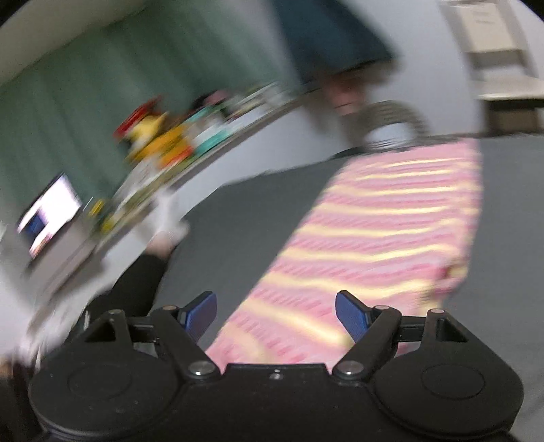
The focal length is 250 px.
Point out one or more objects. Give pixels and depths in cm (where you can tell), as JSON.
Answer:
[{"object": "lit screen", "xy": [51, 211]}, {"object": "green curtain", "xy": [102, 102], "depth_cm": 114.2}]

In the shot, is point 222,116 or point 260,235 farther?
point 222,116

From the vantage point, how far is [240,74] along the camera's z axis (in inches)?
51.03

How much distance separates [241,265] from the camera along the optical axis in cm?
44.9

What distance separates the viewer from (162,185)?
2.947ft

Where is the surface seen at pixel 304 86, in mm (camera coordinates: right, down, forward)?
(125, -715, 1056)

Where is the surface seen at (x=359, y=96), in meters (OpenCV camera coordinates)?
(0.452, -0.774, 1.199)

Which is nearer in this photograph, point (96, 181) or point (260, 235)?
point (260, 235)

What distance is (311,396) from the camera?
1.83 inches

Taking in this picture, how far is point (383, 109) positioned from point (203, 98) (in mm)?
1180

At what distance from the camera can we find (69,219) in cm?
68.9

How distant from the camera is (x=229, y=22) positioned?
3.312 ft

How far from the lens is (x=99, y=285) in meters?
0.75

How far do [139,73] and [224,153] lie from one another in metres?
1.02

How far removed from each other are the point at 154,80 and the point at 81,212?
1.09 metres

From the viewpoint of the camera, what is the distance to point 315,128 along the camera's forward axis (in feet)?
4.67

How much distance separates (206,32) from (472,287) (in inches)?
68.06

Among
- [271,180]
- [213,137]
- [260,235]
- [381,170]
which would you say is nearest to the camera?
[381,170]
